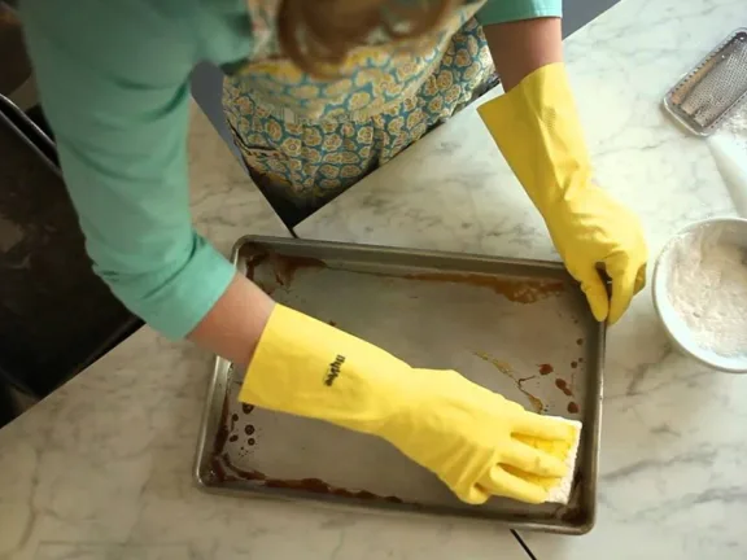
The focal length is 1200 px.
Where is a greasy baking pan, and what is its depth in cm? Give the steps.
Location: (424, 331)
Edges: (206, 408), (603, 346)
Size in pixels = √((603 - 206)² + (408 - 346)²) = 402 px
Physical size ≈ 39.0 cm
Depth = focal length × physical size / size in pixels = 1200 × 39.0 / 402 = 116.4 cm
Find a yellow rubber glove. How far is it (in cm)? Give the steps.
Location: (403, 407)
Edges: (258, 348), (562, 475)
Size in pixels = √((562 - 258)² + (475 - 348)²) = 329 px
Physical size ≈ 29.8 cm
Depth = focal length × physical size / size in pixels = 1200 × 29.8 / 329 = 108.7 cm
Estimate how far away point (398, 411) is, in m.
1.091
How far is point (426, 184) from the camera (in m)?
1.221
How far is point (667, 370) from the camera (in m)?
1.163
